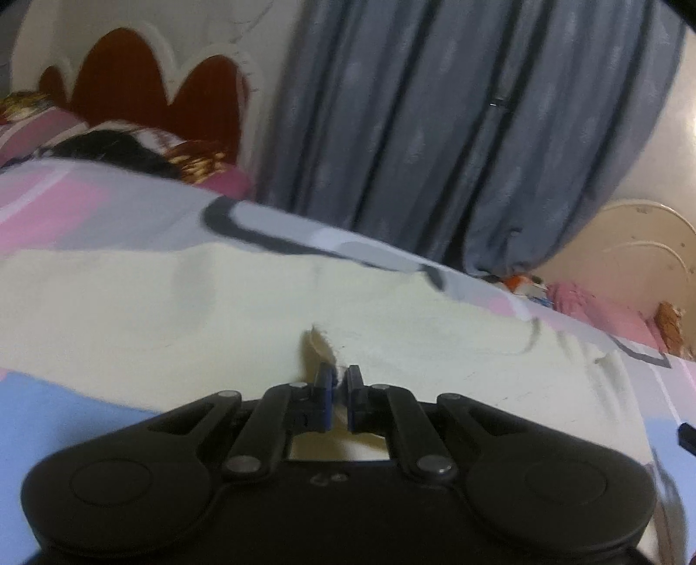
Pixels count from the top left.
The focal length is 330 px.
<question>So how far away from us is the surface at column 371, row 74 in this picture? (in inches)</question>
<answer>~34.5 inches</answer>
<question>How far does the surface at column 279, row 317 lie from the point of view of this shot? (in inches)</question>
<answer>~8.8 inches</answer>
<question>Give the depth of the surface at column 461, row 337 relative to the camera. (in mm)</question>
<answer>~266 millimeters</answer>
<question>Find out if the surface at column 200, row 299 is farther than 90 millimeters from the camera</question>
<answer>Yes</answer>
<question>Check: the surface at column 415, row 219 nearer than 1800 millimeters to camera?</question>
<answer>Yes</answer>
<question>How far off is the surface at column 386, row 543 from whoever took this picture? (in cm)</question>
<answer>~4.0 centimeters</answer>
